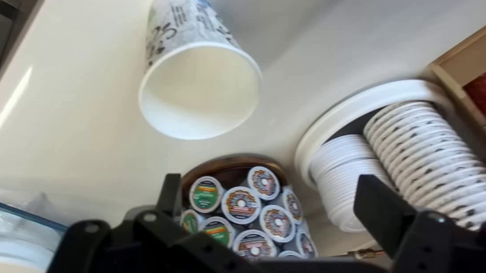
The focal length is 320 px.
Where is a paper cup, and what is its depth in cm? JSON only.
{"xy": [199, 91], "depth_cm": 26.8}
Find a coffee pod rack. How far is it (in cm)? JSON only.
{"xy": [247, 208], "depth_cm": 41.4}
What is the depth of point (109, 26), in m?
0.291
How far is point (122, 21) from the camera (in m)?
0.291
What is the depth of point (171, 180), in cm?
14.5
